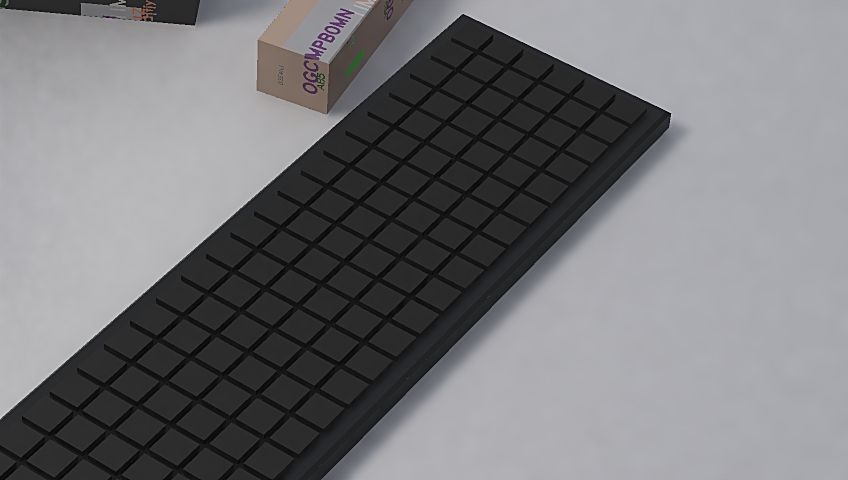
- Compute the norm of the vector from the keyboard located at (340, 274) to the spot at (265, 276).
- 0.04 m
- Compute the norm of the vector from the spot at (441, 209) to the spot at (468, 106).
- 0.08 m
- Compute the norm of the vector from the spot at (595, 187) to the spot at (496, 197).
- 0.05 m
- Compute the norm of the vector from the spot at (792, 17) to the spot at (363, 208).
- 0.30 m
